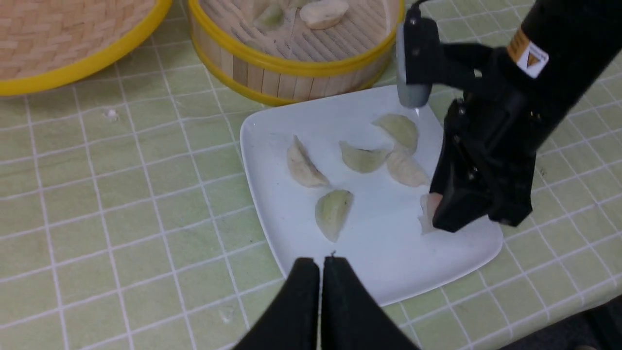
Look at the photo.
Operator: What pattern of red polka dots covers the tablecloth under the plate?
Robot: No polka dots; it has a grid of lines.
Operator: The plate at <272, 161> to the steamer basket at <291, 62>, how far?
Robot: 0.10 m
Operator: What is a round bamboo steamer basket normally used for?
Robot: It is used to cook food such as dumplings with steam.
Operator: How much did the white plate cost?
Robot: Can't tell from the photo.
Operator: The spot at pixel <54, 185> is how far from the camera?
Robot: 0.42 m
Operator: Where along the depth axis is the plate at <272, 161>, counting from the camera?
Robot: 0.47 m
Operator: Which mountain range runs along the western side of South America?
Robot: The Andes
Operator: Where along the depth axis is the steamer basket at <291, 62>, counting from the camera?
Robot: 0.46 m
